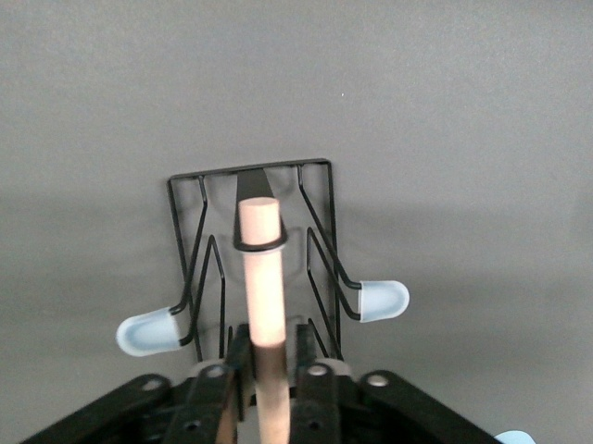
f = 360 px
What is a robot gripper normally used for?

Picking up and holding objects

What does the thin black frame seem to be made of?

Metal wire

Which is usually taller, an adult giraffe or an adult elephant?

An adult giraffe

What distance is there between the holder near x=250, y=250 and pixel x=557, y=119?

From the holder near x=250, y=250 to pixel x=557, y=119 it is 13.4 inches.

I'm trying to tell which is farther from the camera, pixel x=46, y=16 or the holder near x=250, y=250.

Out of pixel x=46, y=16 and the holder near x=250, y=250, the one further from the camera is pixel x=46, y=16.

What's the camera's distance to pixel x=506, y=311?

By my estimate, pixel x=506, y=311 is 14.7 inches from the camera.

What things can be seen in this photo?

A wire rack, a rod, a gripper and a grey surface

